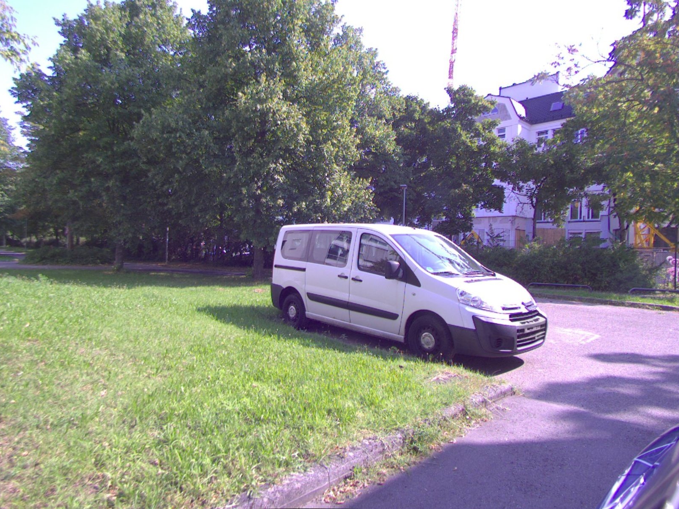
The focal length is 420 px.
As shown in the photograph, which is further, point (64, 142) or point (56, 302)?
point (64, 142)

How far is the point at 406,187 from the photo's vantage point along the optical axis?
2105cm

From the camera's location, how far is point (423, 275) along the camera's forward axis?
5796mm

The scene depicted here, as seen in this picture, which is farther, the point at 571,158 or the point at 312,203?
the point at 571,158

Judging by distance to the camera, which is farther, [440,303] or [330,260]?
[330,260]

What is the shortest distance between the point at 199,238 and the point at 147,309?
1117 inches

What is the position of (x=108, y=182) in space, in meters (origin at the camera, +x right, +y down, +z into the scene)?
(-9.39, -2.81, 16.45)

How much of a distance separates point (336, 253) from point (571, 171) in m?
16.0

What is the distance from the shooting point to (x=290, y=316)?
7.94 metres

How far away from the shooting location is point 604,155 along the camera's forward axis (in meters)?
18.1

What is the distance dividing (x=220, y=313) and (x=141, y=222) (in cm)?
1169

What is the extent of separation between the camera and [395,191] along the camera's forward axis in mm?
21787

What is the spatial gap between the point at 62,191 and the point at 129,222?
3.33 meters

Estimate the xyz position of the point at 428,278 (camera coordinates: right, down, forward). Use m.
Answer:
(1.18, 0.31, 5.71)

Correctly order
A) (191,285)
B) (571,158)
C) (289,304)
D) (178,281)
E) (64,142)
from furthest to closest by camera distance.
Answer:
(571,158), (64,142), (178,281), (191,285), (289,304)

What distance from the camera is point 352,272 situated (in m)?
6.72

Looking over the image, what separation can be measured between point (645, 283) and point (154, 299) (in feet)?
61.6

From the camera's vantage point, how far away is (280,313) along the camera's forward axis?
8251mm

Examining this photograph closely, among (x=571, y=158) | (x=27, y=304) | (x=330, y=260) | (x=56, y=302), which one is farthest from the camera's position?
(x=571, y=158)

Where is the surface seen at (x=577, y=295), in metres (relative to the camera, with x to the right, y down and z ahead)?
(7.37, 1.22, 13.72)

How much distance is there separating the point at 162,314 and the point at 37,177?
47.1 ft

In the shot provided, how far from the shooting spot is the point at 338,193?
594 inches

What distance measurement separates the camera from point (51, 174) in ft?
56.2
